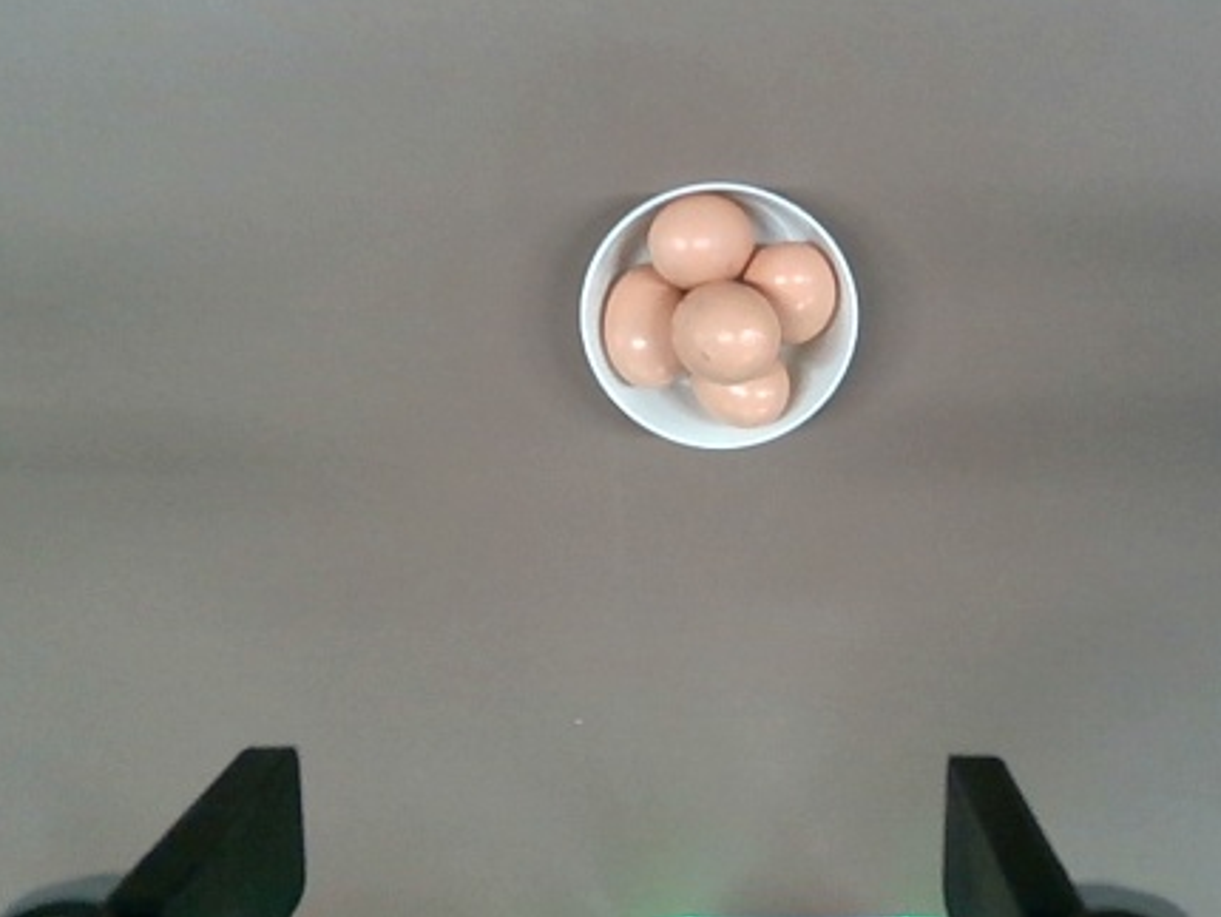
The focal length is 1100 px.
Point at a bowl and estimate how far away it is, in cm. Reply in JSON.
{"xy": [671, 410], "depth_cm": 49.4}
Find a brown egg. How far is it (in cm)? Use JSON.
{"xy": [728, 330], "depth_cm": 44.0}
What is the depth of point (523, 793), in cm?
62.2
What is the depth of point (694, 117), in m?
0.49
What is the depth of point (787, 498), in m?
0.55
